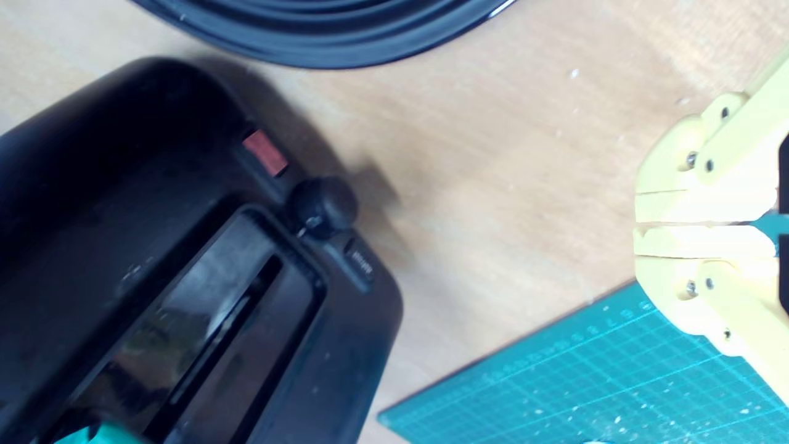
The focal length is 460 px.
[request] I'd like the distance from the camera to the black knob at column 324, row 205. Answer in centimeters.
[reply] around 26.0 cm
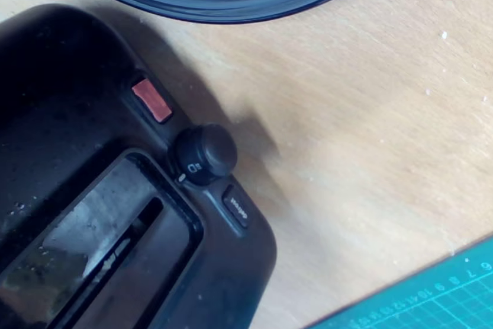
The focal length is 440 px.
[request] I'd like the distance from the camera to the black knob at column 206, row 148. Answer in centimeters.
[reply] around 26.3 cm
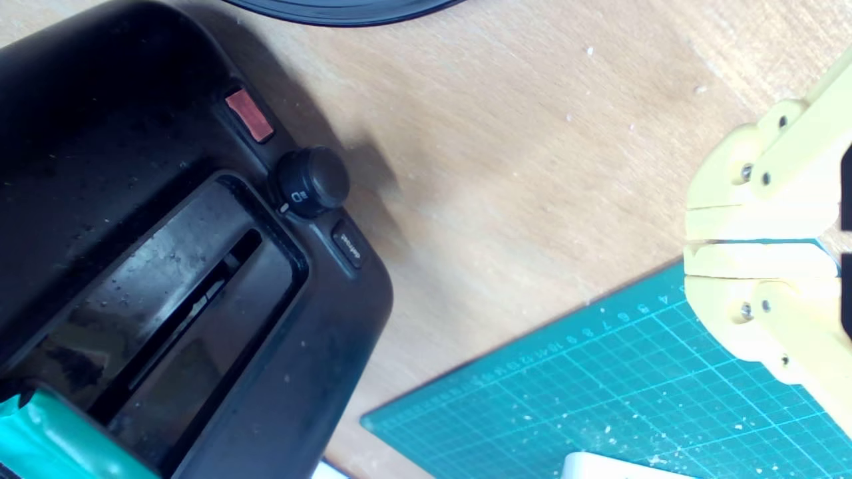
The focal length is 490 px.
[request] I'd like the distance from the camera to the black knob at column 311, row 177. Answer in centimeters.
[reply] around 25.5 cm
